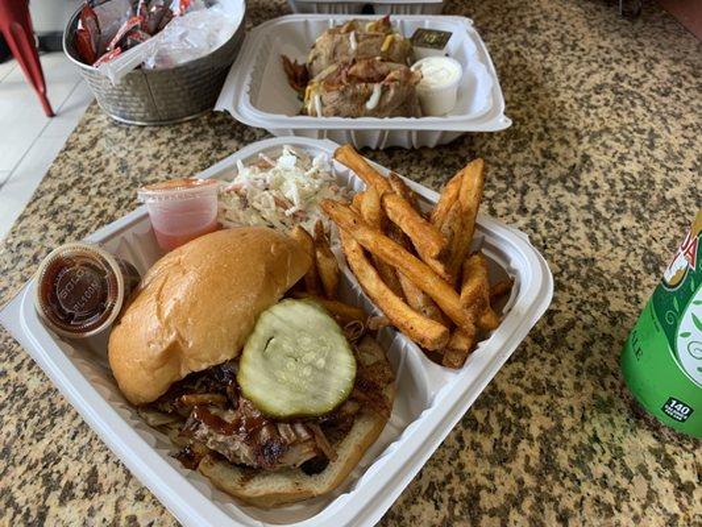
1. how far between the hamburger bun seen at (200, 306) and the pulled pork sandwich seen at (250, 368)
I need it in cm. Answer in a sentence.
They're about 3.7 cm apart.
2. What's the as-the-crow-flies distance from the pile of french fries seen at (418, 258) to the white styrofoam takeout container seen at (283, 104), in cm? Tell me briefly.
About 25.6 cm, straight-line.
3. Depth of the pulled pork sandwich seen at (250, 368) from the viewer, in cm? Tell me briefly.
31.9 cm from the camera.
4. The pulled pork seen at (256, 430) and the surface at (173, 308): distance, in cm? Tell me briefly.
approx 6.8 cm
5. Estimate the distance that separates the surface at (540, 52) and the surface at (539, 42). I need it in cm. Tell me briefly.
About 1.8 cm.
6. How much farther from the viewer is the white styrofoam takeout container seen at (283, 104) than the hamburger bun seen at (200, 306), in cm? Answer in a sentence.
Depth difference is 23.3 cm.
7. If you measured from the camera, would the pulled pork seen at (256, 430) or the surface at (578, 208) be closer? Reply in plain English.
The pulled pork seen at (256, 430), by the look of it.
